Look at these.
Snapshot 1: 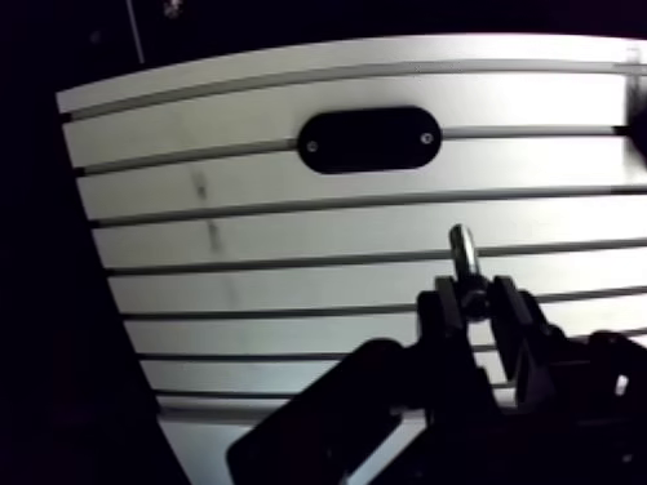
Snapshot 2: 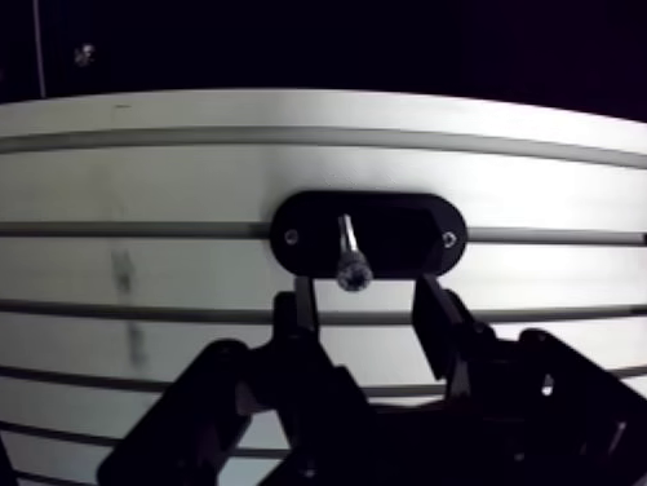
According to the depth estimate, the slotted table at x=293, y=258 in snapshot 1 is 0.411 meters from the camera.
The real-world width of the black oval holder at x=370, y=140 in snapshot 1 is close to 0.045 meters.
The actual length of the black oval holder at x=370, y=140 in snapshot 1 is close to 0.105 meters.
